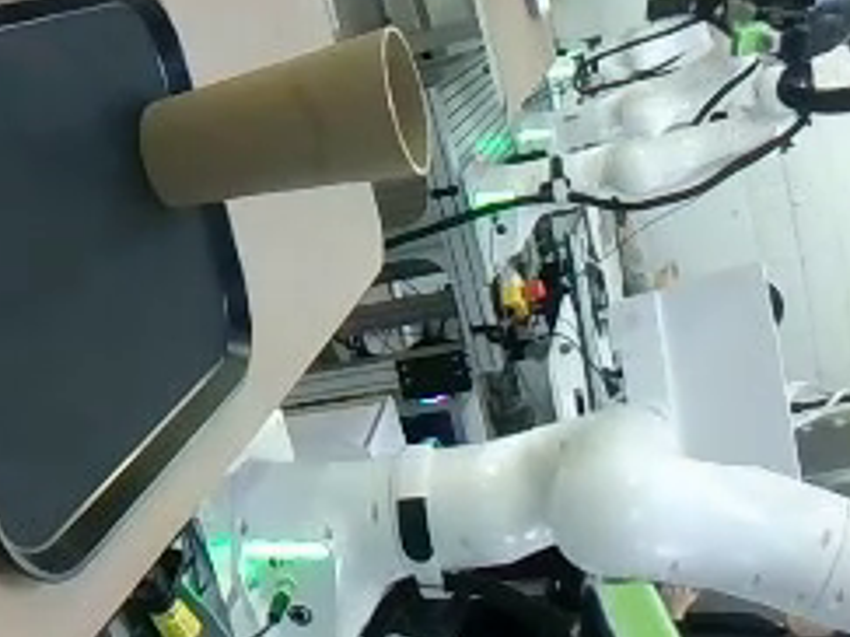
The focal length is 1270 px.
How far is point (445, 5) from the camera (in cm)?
398.5
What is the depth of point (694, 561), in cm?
93.3
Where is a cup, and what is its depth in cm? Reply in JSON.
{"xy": [334, 113], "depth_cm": 68.8}
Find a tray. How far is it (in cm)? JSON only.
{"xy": [78, 306], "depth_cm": 64.4}
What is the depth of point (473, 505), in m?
1.033
